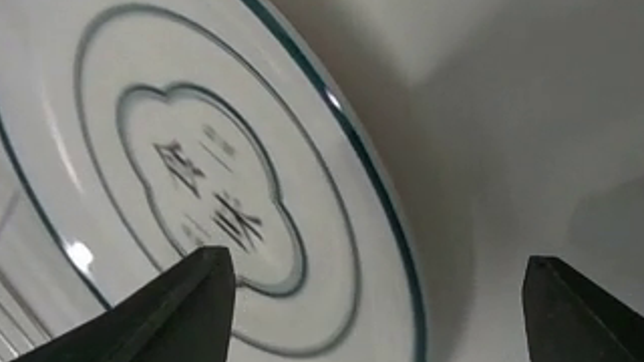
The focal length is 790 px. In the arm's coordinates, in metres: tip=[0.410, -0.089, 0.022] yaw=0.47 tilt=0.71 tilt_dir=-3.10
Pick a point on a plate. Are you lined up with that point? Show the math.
Plate: pixel (202, 171)
Where the gripper would land if lowered vertically: (479, 184)
Gap right in the image ≈ -0.094 m
Gap up in the image ≈ -0.035 m
Image right, in the arm's axes = (cos(yaw), sin(yaw)) = (cos(0.47), sin(0.47)) = (0.892, 0.453)
Image up, in the arm's axes = (-sin(yaw), cos(yaw)) = (-0.453, 0.892)
Move = gap right · image right + gap up · image up = -0.094 · (0.892, 0.453) + (-0.035) · (-0.453, 0.892) = (-0.068, -0.074) m
Target = tip + move = (0.410, -0.089) + (-0.068, -0.074) = (0.342, -0.163) m
Distance to move = √((-0.068)² + (-0.074)²) = 0.100 m
Lined up (within 0.02 m)? 0.100 ≥ 0.02, so no
